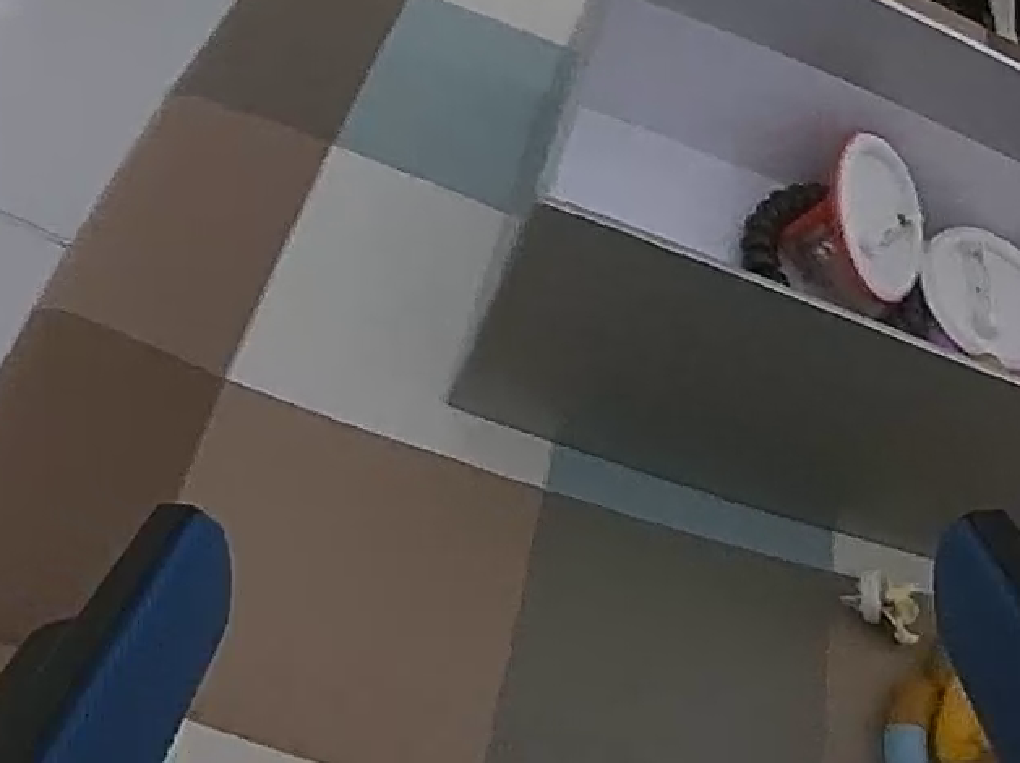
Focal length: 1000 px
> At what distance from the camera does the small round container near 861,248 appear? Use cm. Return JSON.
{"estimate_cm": 22.5}
